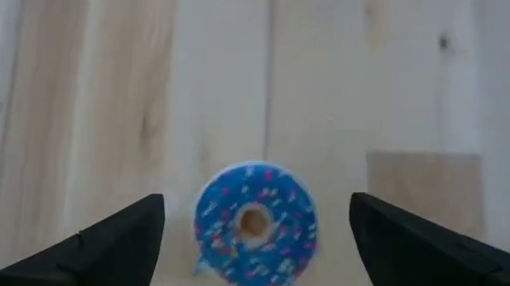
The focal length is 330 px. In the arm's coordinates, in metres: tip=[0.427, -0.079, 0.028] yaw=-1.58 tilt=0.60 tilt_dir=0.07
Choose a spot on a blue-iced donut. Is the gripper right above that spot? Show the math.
Blue-iced donut: pixel (260, 261)
Going straight down, the gripper lands at: (259, 213)
Offset right in the image ≈ 0.000 m
Offset up in the image ≈ -0.017 m
Image right, in the arm's axes = (cos(yaw), sin(yaw)) = (cos(-1.58), sin(-1.58)) = (-0.009, -1.000)
Image up, in the arm's axes = (-sin(yaw), cos(yaw)) = (1.000, -0.009)
Move = offset right × image right + offset up × image up = 0.000 × (-0.009, -1.000) + (-0.017) × (1.000, -0.009) = (-0.017, 0.000) m
New position = tip + move = (0.427, -0.079) + (-0.017, 0.000) = (0.410, -0.079) m
Distance to move = √((-0.017)² + 0.000²) = 0.017 m
Lined up (within 0.02 m)? 0.017 < 0.02, so yes
